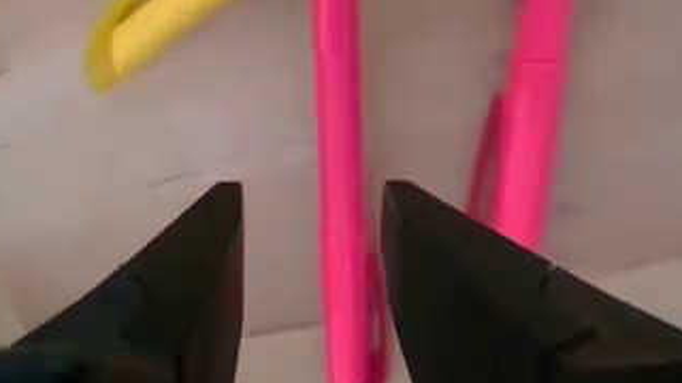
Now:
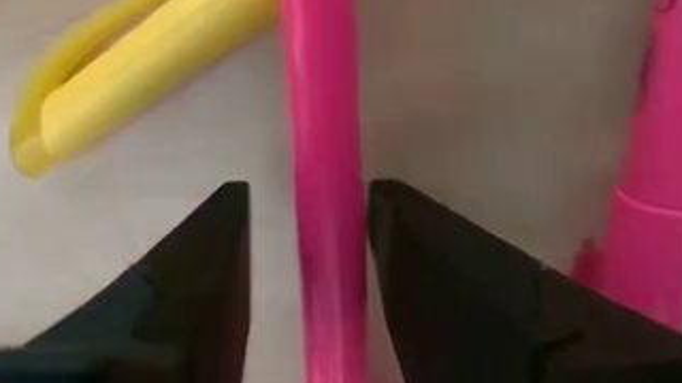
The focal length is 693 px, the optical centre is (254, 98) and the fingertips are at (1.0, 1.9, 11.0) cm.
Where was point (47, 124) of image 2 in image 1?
[116, 47]
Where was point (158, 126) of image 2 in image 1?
[199, 49]
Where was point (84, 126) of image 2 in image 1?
[144, 48]
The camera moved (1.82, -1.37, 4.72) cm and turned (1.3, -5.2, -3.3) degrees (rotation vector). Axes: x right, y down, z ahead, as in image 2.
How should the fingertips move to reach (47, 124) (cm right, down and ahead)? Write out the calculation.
In image 1: (116, 47)
Lens distortion: small
Without the rotation = (116, 47) rotated by (-1.3, 5.2, 3.3) degrees = (183, 57)
Shift in x = 183 - 47 = 136 px
Pixels from centre = 183 - 254 = -71 px
Depth = (focal length × move right - pixels from centre × move ahead) / shift = (693 × 1.82 - (-71) × 4.72) / 136 = (1261.26 - (-335.12)) / 136 = 1596.38 / 136 = 11.7 cm
Right of the camera = (x - centre x) × depth / focal length = (47 - 254) × 11.7 / 693 = -3.5 cm
Down from the camera = (y - centre y) × depth / focal length = (124 - 98) × 11.7 / 693 = 0.4 cm
From the fingertips = (right, down, depth) - fingertips = (-3.5, 0.4, 11.7) - (1.0, 1.9, 11.0) = (-4.5, -1.5, 0.7) cm
Would the fingertips close on that exact spot? maybe
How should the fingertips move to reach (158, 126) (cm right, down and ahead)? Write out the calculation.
In image 1: (199, 49)
Lens distortion: small
Without the rotation = (199, 49) rotated by (-1.3, 5.2, 3.3) degrees = (264, 64)
Shift in x = 264 - 158 = 106 px
Pixels from centre = 264 - 254 = 10 px
Depth = (focal length × move right - pixels from centre × move ahead) / shift = (693 × 1.82 - 10 × 4.72) / 106 = (1261.26 - 47.2) / 106 = 1214.06 / 106 = 11.5 cm
Right of the camera = (x - centre x) × depth / focal length = (158 - 254) × 11.5 / 693 = -1.6 cm
Down from the camera = (y - centre y) × depth / focal length = (126 - 98) × 11.5 / 693 = 0.5 cm
From the fingertips = (right, down, depth) - fingertips = (-1.6, 0.5, 11.5) - (1.0, 1.9, 11.0) = (-2.6, -1.4, 0.5) cm
Would the fingertips close on that exact spot? maybe
